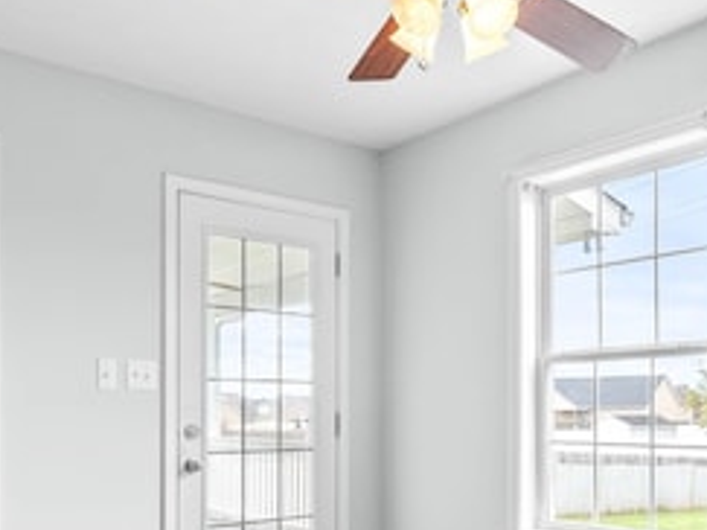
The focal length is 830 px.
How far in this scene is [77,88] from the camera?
3.70 metres

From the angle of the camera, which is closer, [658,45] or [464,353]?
[658,45]

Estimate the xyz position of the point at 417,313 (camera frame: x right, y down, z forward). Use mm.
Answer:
(342, 258, 4230)

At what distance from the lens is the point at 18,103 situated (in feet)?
11.7

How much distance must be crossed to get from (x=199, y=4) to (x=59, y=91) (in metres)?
0.89

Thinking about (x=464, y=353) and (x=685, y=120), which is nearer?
(x=685, y=120)

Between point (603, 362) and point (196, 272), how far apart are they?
1851 mm

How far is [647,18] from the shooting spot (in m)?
3.01

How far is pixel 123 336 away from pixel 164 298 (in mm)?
247

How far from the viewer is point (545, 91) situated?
12.0 feet

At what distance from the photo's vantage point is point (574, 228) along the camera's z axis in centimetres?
361

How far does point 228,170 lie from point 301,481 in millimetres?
1532

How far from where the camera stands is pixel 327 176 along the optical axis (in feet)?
14.4

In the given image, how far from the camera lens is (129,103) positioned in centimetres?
382

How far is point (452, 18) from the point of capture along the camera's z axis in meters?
3.09

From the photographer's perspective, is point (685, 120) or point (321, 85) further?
point (321, 85)

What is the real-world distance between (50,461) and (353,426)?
4.89ft

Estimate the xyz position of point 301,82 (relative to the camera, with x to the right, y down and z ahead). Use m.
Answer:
(-0.20, -0.74, 3.71)

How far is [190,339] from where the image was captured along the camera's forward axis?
12.5ft

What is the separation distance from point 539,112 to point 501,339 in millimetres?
1002

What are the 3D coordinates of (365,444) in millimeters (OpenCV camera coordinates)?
(72, 949, 4287)
